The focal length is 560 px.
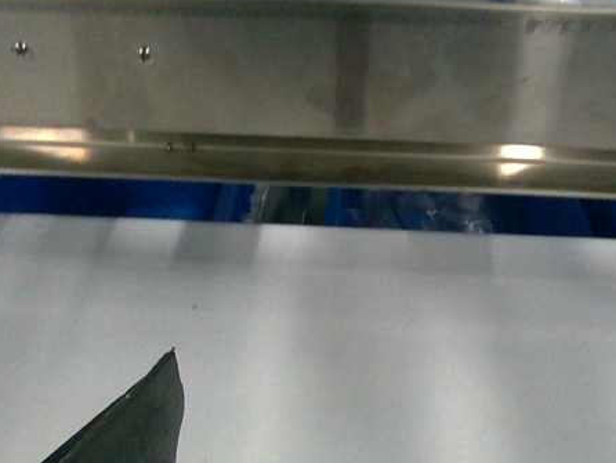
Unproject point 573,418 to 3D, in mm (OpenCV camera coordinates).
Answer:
(144, 101, 286)

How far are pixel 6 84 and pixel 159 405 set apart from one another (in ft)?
0.763

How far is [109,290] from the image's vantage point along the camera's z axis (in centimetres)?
36.4

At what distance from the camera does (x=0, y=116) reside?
28.6 cm

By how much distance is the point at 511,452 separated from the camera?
27.6 centimetres

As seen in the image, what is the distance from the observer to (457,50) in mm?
237

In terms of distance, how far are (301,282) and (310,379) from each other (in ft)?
0.227

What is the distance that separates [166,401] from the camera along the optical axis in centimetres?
9.6

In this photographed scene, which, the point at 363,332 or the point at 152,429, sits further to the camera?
the point at 363,332

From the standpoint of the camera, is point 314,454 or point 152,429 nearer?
point 152,429

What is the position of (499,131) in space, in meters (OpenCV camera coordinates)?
(0.091, -0.047, 0.261)

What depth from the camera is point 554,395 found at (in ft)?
0.971

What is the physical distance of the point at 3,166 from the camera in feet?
0.996

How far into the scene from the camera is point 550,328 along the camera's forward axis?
0.325m

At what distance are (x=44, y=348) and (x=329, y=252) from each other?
0.180 meters

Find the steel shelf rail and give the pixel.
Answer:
[347, 89]

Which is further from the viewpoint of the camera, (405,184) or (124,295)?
(124,295)

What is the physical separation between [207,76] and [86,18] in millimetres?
53
